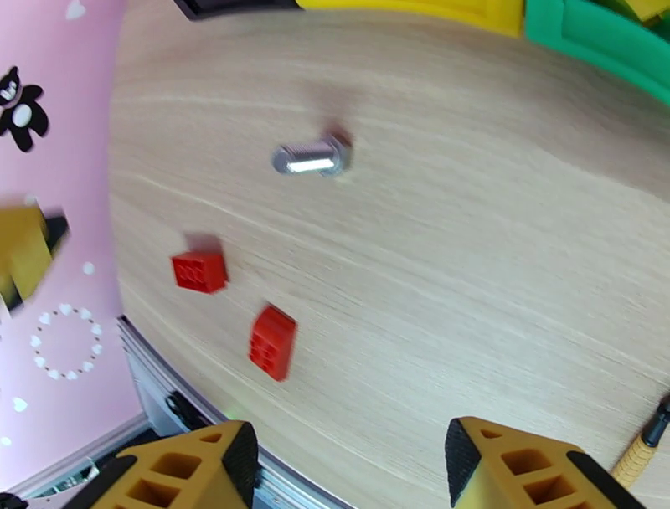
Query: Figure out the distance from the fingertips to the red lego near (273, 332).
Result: roughly 0.187 m
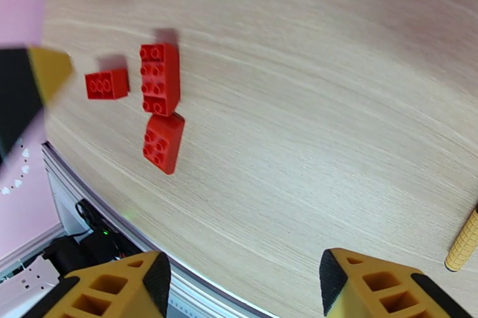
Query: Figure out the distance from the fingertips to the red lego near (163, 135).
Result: roughly 0.170 m
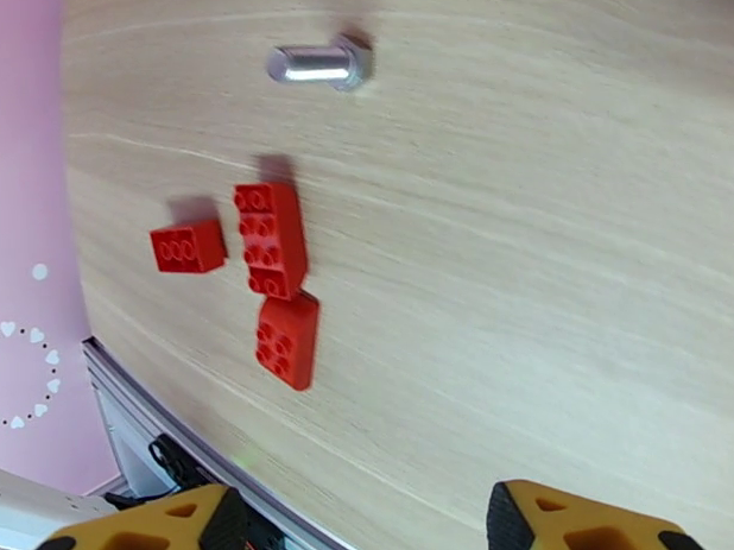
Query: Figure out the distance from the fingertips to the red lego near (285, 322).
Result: roughly 0.197 m
